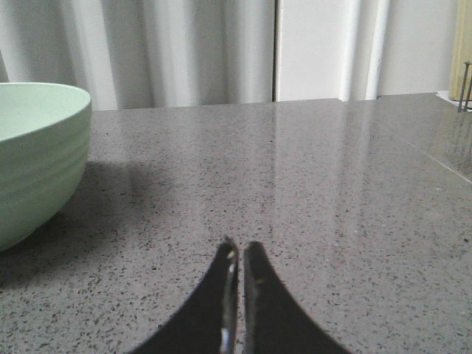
1. Looking down the gripper's axis, how far ahead of the tips is the bowl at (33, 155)? Spell it out.
eleven centimetres
2. How far is the bowl displaced sideways from the gripper fingers? Spell it out.
left twelve centimetres
